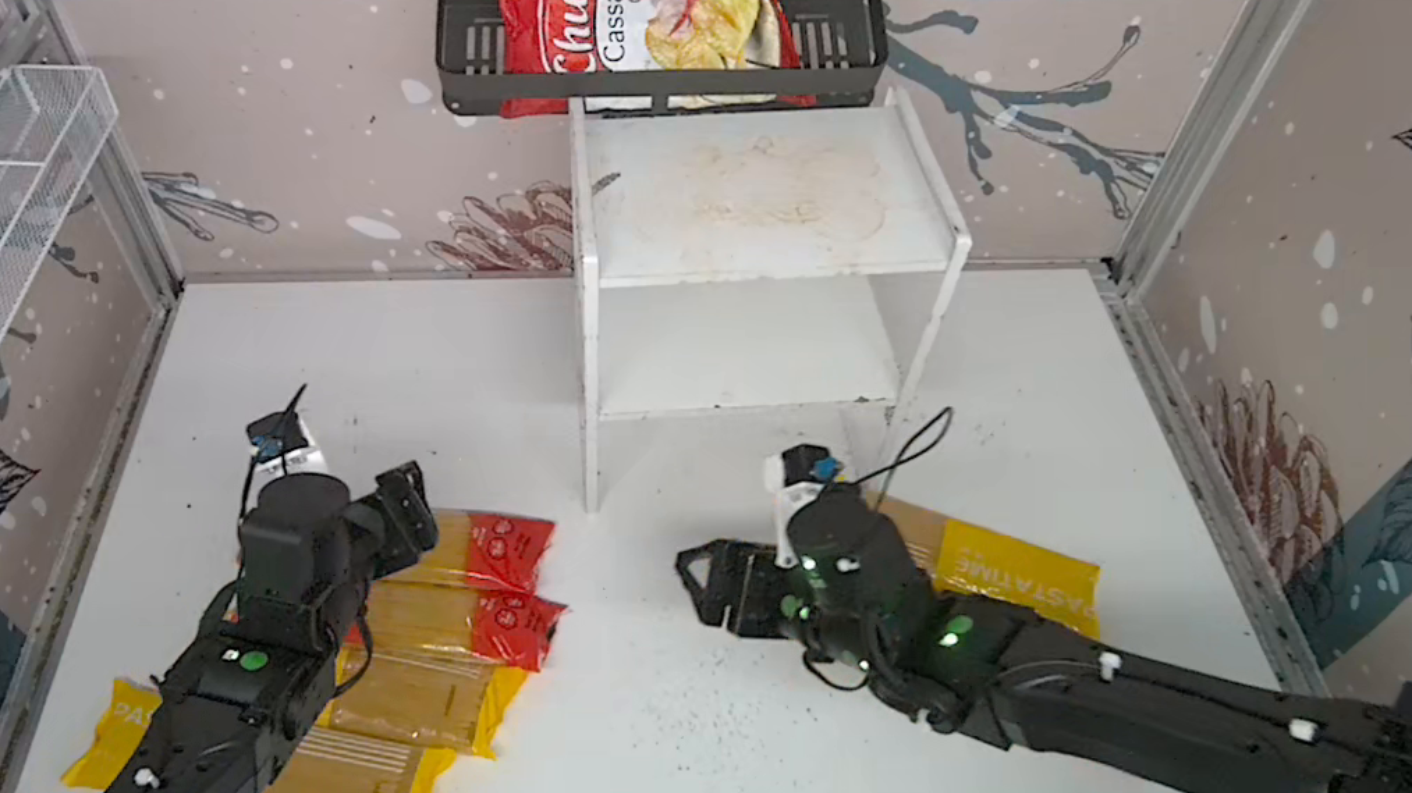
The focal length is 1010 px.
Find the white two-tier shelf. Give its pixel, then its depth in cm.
(790, 265), 78.2 cm
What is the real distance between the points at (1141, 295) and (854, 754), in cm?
73.9
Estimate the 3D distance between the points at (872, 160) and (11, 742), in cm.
93.0
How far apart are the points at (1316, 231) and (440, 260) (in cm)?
92.5
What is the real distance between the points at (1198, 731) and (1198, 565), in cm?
57.8
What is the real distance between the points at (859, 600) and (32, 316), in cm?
84.9
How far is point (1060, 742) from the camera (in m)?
0.57
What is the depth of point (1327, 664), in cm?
95.4
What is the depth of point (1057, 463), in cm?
105.7
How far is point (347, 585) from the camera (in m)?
0.66
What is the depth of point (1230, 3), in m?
1.01
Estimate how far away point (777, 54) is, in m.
0.89
